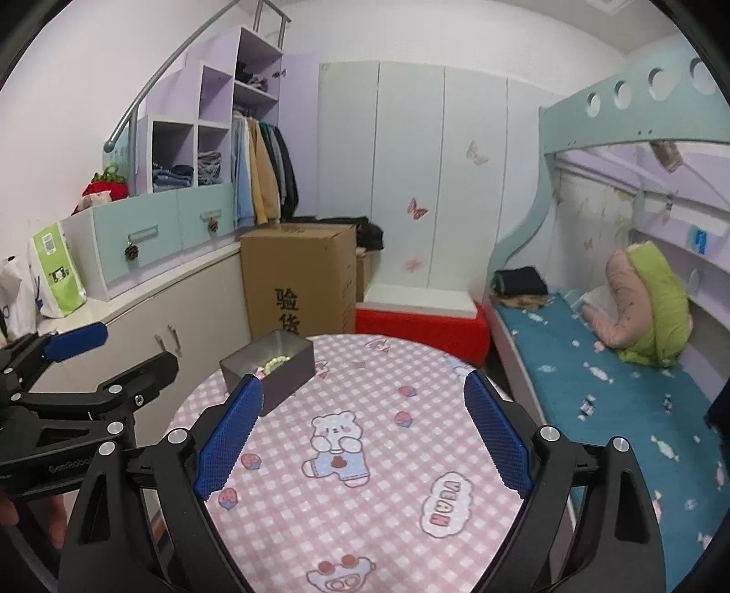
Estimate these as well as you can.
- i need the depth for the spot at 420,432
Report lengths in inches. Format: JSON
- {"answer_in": 14.8}
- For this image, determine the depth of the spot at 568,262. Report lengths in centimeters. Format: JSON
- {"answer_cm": 150.3}
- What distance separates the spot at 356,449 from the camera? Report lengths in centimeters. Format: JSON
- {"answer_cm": 35.1}
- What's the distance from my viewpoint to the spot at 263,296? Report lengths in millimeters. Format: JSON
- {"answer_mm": 1197}
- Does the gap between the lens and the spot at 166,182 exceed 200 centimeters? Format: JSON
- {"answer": false}
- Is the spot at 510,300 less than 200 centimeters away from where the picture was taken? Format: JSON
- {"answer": true}
